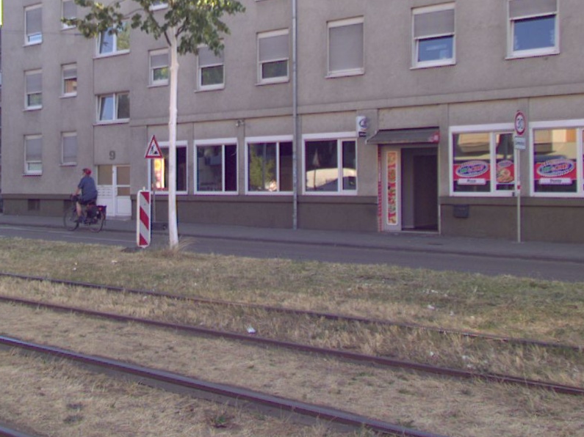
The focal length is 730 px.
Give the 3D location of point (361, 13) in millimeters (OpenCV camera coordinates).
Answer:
(1995, -5826, 21790)

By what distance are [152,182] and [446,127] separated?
1076 centimetres

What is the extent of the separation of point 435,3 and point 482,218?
584 cm

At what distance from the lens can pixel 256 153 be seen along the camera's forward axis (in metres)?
29.3

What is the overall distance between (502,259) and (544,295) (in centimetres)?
762

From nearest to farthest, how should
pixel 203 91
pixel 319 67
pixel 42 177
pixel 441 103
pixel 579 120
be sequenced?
pixel 579 120 → pixel 441 103 → pixel 319 67 → pixel 203 91 → pixel 42 177

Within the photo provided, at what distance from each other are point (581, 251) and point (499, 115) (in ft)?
14.3

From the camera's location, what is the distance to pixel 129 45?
26.3m

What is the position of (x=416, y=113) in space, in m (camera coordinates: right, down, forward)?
(3.37, -2.87, 21.25)

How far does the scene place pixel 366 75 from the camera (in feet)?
71.6

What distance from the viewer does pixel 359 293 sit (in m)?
9.21

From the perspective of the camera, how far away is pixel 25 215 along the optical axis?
29857mm

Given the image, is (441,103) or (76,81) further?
(76,81)

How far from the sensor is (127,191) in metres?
29.5

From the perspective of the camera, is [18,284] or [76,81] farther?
[76,81]

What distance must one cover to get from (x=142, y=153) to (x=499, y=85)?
12.4 metres

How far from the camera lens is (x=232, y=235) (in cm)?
2146

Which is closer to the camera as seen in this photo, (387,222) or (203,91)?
(387,222)

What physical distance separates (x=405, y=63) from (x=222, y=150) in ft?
22.0

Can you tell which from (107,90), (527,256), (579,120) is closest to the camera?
(527,256)

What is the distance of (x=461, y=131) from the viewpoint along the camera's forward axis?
2067 centimetres

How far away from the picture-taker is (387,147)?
71.6 feet

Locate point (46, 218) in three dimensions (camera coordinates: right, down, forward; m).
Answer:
(-10.06, 0.06, 29.10)
